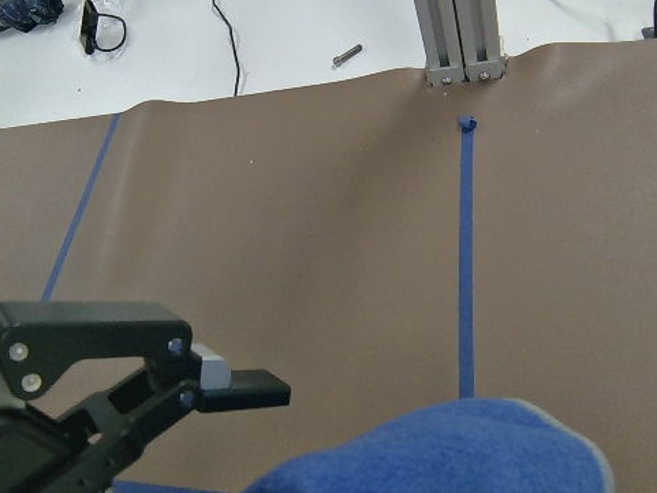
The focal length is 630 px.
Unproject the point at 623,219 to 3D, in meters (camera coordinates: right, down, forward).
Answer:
(0.215, -0.020, 0.475)

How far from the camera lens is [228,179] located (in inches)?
24.16

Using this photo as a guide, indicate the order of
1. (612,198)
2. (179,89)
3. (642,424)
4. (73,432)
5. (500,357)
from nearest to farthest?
(73,432) → (642,424) → (500,357) → (612,198) → (179,89)

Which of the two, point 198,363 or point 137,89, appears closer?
point 198,363

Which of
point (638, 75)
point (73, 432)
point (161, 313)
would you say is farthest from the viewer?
point (638, 75)

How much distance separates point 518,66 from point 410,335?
272 millimetres

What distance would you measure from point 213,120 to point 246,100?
0.04 meters

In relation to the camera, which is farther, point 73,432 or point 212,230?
point 212,230

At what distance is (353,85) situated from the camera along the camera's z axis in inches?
24.76

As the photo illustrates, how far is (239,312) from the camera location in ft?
1.74

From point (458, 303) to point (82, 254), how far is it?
371mm

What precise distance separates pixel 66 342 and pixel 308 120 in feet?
1.45

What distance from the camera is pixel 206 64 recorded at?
2.925ft

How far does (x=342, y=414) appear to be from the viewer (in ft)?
1.51

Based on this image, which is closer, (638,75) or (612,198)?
(612,198)

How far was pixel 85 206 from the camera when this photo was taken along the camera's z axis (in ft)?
2.14

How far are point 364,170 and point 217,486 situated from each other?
0.29m

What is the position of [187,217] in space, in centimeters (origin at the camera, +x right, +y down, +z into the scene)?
(-13.6, -2.8, 60.3)

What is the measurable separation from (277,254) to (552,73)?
0.949 ft

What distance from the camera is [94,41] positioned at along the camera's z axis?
1.01 meters

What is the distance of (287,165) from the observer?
600 millimetres

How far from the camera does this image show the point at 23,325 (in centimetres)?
20.8

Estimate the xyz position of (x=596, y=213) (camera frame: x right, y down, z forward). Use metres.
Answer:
(0.199, -0.025, 0.483)
